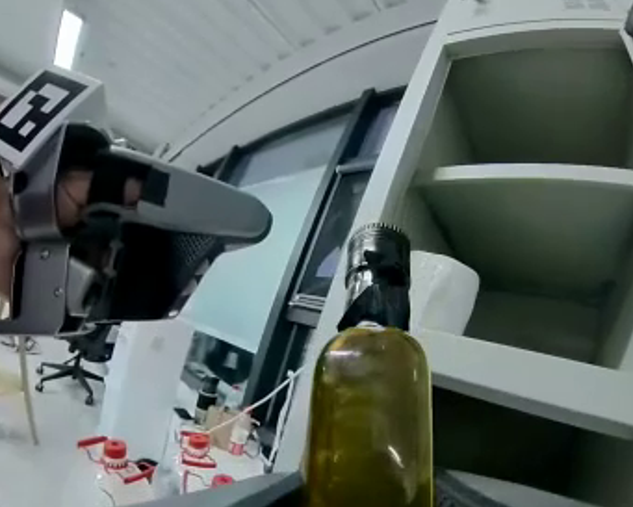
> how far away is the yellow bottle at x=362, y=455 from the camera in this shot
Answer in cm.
About 8 centimetres.
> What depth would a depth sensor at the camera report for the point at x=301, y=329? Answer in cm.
Roughly 144 centimetres.
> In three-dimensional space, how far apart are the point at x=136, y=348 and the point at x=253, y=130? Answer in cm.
The distance is about 233 centimetres.
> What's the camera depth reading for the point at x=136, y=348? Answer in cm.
111 centimetres, roughly.
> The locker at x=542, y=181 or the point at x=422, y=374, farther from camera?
The locker at x=542, y=181 sits farther back.
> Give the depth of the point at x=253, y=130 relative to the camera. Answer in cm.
Depth: 282 centimetres.
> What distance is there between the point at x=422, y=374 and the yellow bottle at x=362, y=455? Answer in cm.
It's about 4 centimetres.
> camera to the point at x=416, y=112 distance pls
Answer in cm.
Its depth is about 32 centimetres.
